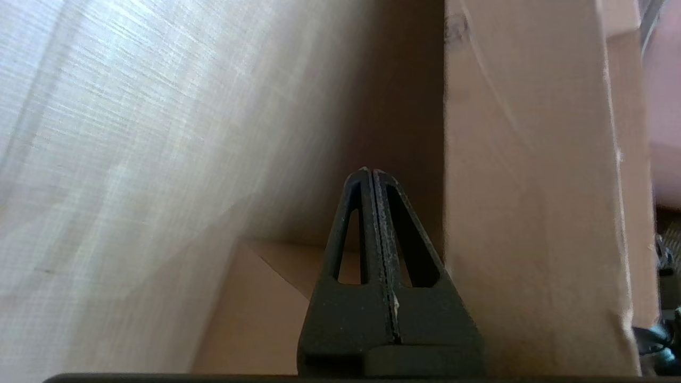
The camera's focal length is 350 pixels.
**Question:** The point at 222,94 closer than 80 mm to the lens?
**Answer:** No

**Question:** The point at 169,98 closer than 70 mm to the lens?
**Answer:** No

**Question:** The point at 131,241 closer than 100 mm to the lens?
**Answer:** No

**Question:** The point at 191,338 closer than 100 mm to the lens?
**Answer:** No

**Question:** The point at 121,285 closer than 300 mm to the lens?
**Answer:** Yes

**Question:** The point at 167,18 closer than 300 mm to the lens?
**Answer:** Yes

